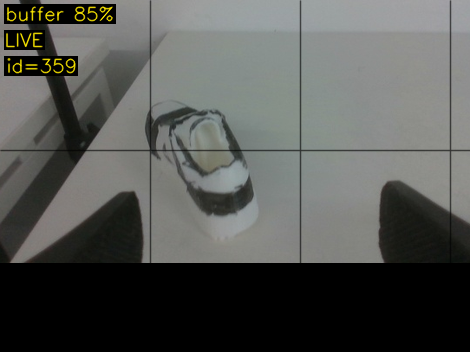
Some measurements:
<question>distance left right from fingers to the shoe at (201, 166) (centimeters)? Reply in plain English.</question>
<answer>With respect to the gripper tips, the lateral displacement of the shoe at (201, 166) is 4.0 centimeters to the left.</answer>
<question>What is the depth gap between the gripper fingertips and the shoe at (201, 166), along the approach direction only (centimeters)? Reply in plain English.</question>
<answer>The shoe at (201, 166) lies ahead of the gripper tips, along the gripper axis, by 15.5 centimeters.</answer>
